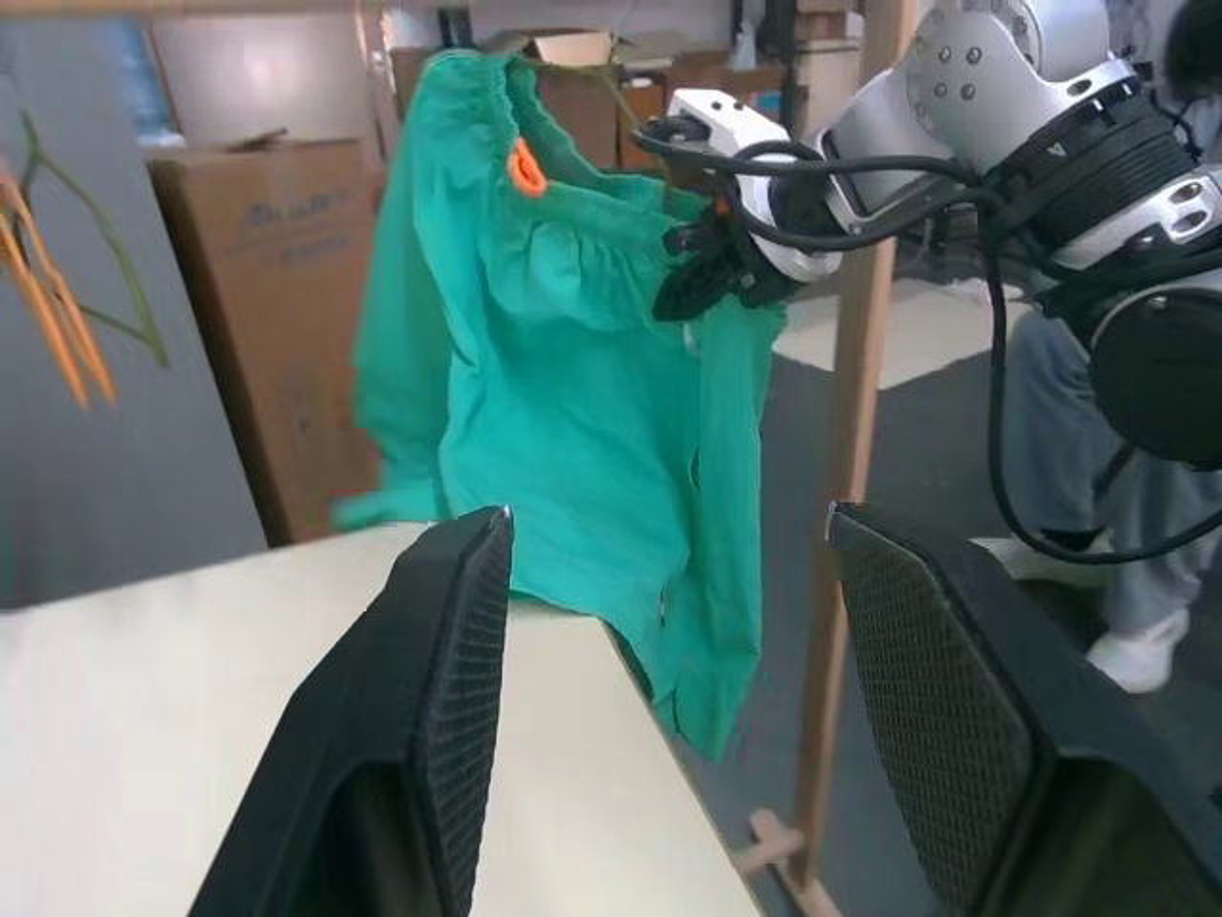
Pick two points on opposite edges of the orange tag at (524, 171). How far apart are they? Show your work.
True size ≈ 3.0 cm
Endpoints: (513, 149), (536, 195)
Apparent size = √((536 − 513)² + (195 − 149)²) = 51 px
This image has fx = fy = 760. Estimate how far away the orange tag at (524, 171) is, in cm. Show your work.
Distance = focal length × true size ÷ apparent size = 760 × 3.0 ÷ 51 = 44.7 cm
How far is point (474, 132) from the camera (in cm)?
44.0
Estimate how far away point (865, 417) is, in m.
0.681
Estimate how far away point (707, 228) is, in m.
0.363
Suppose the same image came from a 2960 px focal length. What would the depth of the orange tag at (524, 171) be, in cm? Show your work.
Distance = focal length × true size ÷ apparent size = 2960 × 3.0 ÷ 51 = 174.1 cm
